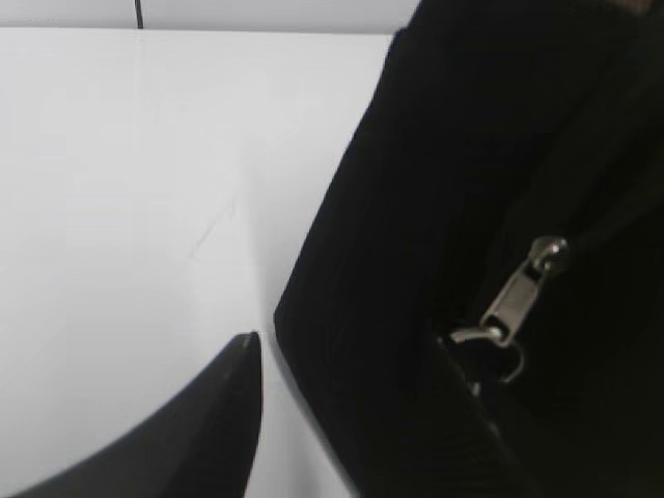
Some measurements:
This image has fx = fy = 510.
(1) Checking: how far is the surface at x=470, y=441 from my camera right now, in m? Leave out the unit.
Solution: 0.084
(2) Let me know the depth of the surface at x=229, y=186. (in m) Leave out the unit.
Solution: 0.327
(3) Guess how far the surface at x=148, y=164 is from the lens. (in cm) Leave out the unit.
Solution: 32.5
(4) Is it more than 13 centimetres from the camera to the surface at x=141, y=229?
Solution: Yep
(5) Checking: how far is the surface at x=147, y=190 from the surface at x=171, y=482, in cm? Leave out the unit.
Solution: 26.9
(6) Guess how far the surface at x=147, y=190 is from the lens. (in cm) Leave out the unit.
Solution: 30.9
